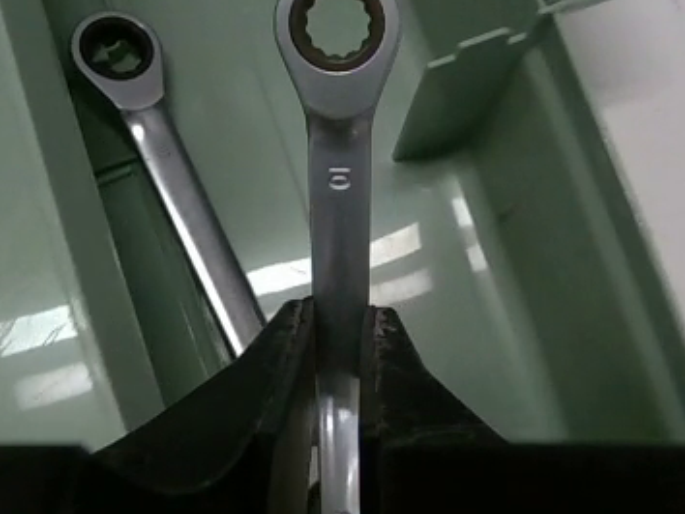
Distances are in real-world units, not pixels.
How far are point (35, 248) and point (186, 366) from each other? Spell it out.
One hundred nineteen millimetres
From the camera, how far is point (378, 182)? Spell it out.
Three hundred nineteen millimetres
i need the depth for point (484, 308)
Spell it out.
Three hundred fifteen millimetres
please estimate depth for point (591, 227)
Spell it out.
Two hundred thirty-one millimetres
Quick check: how far is point (378, 182) from point (484, 308)? Spell it out.
Sixty-nine millimetres
how far away is point (175, 76) from point (591, 227)
Spell it out.
One hundred eighty-seven millimetres
